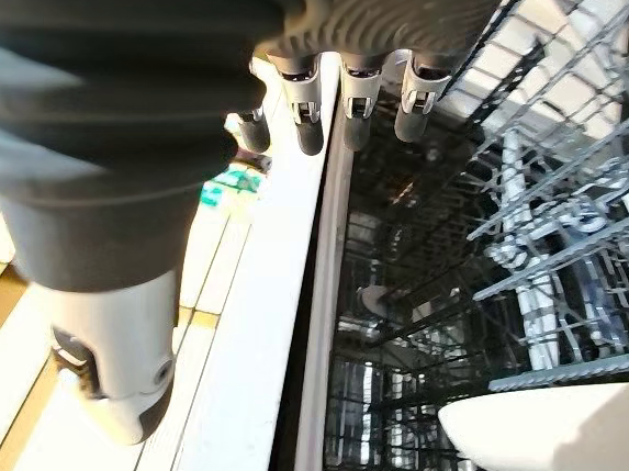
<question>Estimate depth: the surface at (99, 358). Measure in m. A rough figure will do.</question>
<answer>approx. 0.07 m</answer>
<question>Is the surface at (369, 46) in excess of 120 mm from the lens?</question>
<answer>no</answer>
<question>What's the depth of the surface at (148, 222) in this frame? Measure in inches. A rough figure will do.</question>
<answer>approx. 2 in</answer>
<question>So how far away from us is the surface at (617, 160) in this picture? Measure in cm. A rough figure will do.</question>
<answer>approx. 34 cm</answer>
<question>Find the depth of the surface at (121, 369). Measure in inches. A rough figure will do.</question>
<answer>approx. 3 in</answer>
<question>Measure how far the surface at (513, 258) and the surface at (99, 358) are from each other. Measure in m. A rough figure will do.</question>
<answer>approx. 0.43 m</answer>
